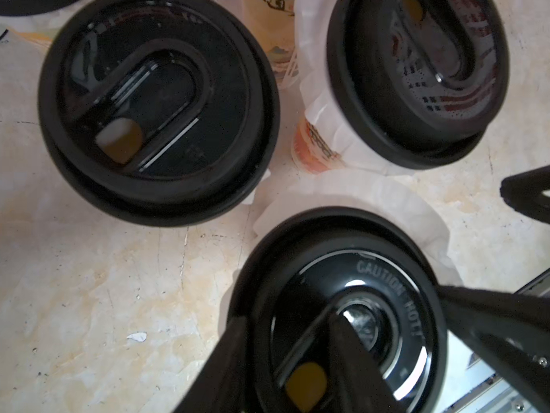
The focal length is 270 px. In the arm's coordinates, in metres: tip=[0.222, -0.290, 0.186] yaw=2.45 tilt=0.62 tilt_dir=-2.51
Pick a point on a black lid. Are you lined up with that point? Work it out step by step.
Black lid: pixel (416, 43)
Spot straight below the gripper: (286, 330)
Offset right in the image ≈ 0.048 m
Offset up in the image ≈ 0.098 m
Image right, in the arm's axes = (cos(yaw), sin(yaw)) = (cos(2.45), sin(2.45)) = (-0.770, 0.638)
Image up, in the arm's axes = (-sin(yaw), cos(yaw)) = (-0.638, -0.770)
Move = offset right * image right + offset up * image up = 0.048 * (-0.770, 0.638) + 0.098 * (-0.638, -0.770) = (-0.099, -0.045) m
Target = tip + move = (0.222, -0.290) + (-0.099, -0.045) = (0.123, -0.335) m
Distance to move = sqrt((-0.099)^2 + (-0.045)^2) = 0.109 m
Lined up (within 0.02 m)? 0.109 >= 0.02, so no
